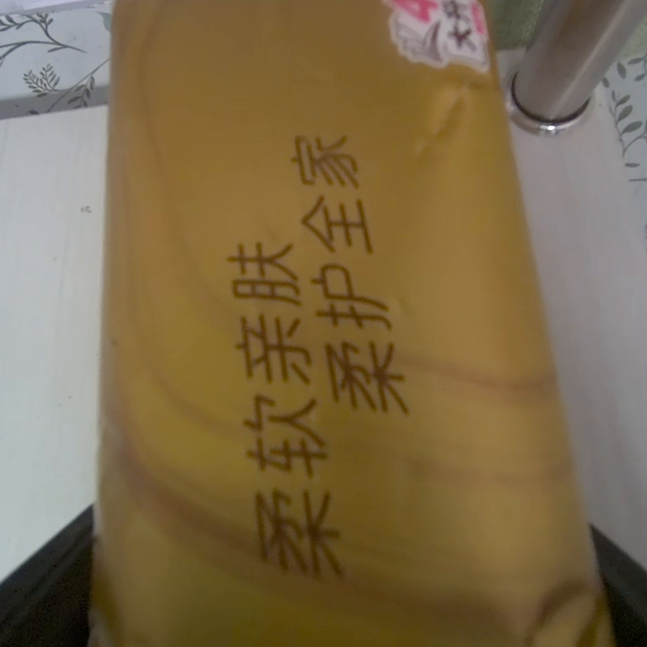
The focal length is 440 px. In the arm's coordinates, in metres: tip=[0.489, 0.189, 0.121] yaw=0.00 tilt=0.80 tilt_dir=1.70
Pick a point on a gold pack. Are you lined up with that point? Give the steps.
Gold pack: at (303, 305)
Spot straight below the gripper: (330, 532)
Gap right in the image ≈ 0.002 m
Gap up in the image ≈ 0.034 m
Image right, in the arm's axes = (cos(yaw), sin(yaw)) = (cos(0.00), sin(0.00)) = (1.000, 0.000)
Image up, in the arm's axes = (-sin(yaw), cos(yaw)) = (0.000, 1.000)
Move = gap right * image right + gap up * image up = 0.002 * (1.000, 0.000) + 0.034 * (0.000, 1.000) = (0.002, 0.034) m
Target = tip + move = (0.489, 0.189) + (0.002, 0.034) = (0.491, 0.223) m
Distance to move = sqrt(0.002^2 + 0.034^2) = 0.034 m
Lined up (within 0.02 m)? 0.034 >= 0.02, so no
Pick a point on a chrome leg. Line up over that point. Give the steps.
Chrome leg: at (581, 3)
Spot straight below the gripper: (330, 532)
Gap right in the image ≈ 0.069 m
Gap up in the image ≈ 0.121 m
Image right, in the arm's axes = (cos(yaw), sin(yaw)) = (cos(0.00), sin(0.00)) = (1.000, 0.000)
Image up, in the arm's axes = (-sin(yaw), cos(yaw)) = (0.000, 1.000)
Move = gap right * image right + gap up * image up = 0.069 * (1.000, 0.000) + 0.121 * (0.000, 1.000) = (0.069, 0.121) m
Target = tip + move = (0.489, 0.189) + (0.069, 0.121) = (0.558, 0.310) m
Distance to move = sqrt(0.069^2 + 0.121^2) = 0.139 m
Already lined up (within 0.02 m)? 0.139 >= 0.02, so no
